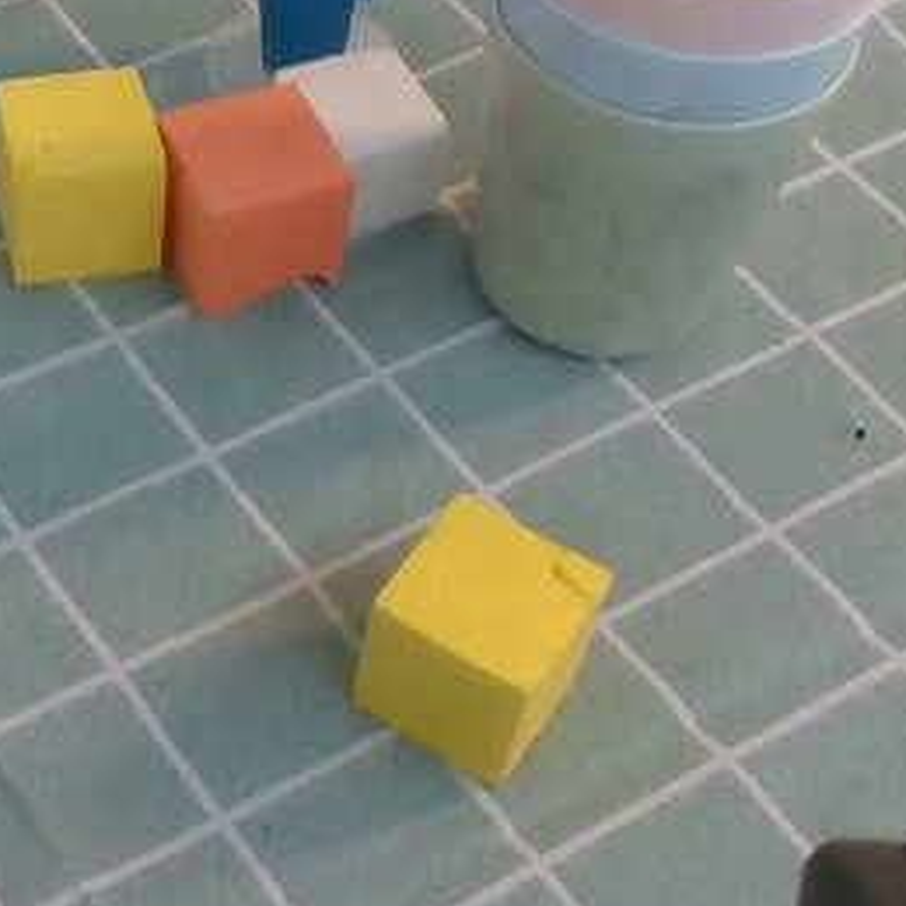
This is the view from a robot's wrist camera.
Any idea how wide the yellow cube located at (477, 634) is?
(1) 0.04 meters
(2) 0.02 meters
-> (1) 0.04 meters
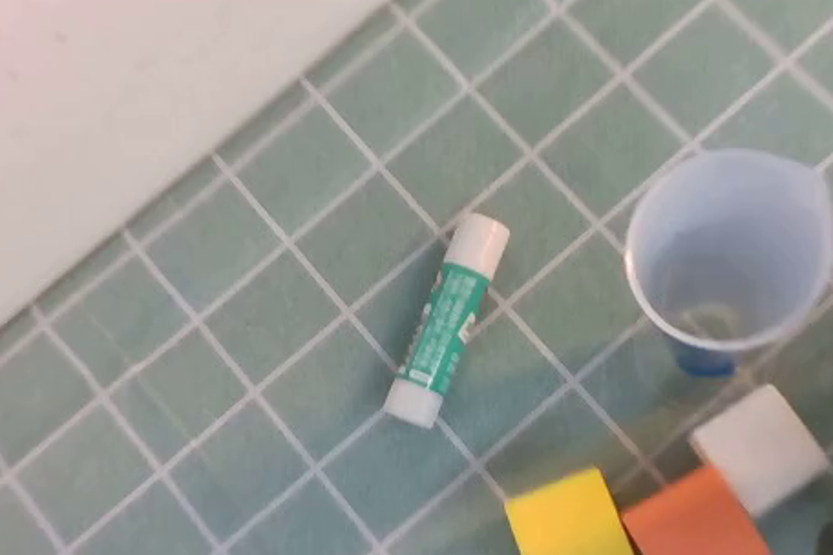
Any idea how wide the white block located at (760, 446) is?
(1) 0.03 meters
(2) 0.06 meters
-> (1) 0.03 meters
